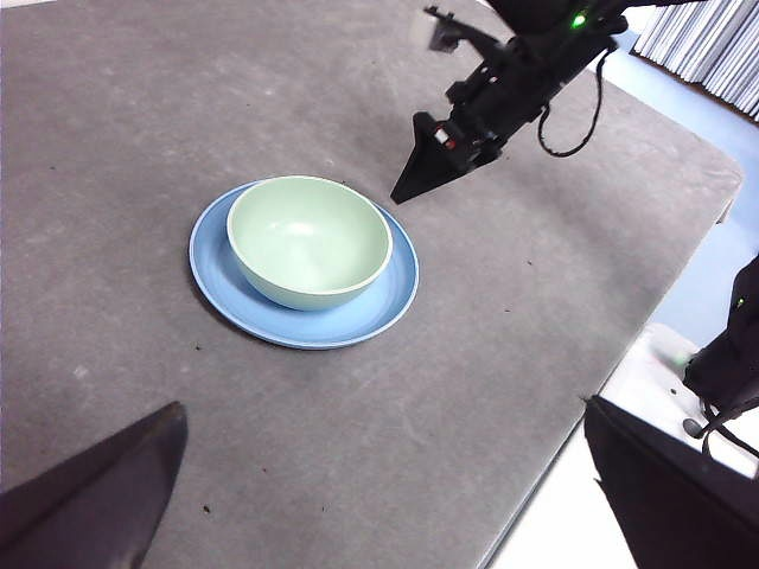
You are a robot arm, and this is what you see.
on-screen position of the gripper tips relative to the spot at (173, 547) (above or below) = above
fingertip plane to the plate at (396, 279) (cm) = 36.7
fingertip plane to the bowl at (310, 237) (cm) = 39.1
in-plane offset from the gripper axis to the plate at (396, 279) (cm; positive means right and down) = [0.7, 9.9]
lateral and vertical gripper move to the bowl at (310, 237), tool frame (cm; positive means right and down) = [-7.6, 6.6]
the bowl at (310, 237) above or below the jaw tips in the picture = above
